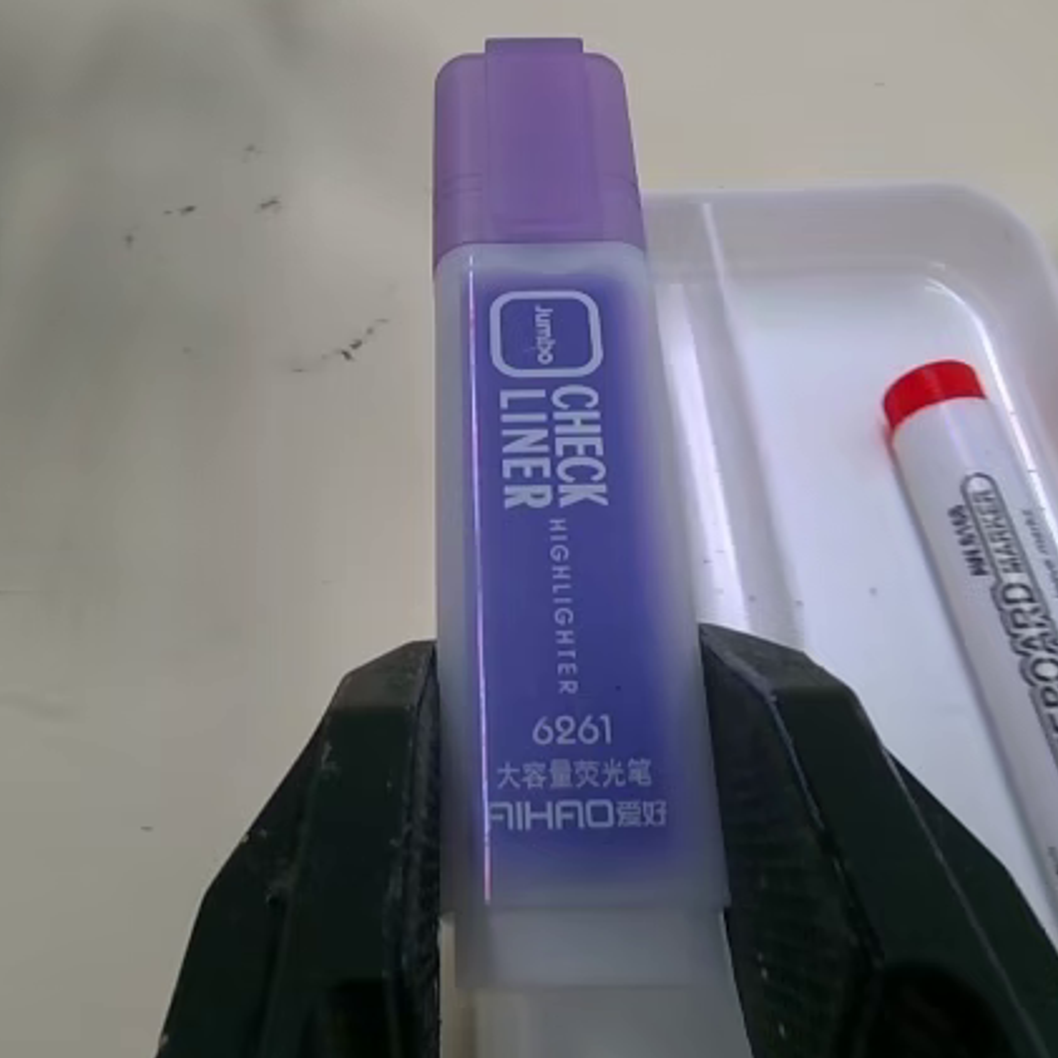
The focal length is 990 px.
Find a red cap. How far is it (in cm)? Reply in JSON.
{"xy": [933, 395], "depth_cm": 15.1}
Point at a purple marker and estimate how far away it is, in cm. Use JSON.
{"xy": [559, 539], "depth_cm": 9.2}
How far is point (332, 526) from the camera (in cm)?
16.2
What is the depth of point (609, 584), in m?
0.090
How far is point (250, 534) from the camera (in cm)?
16.1
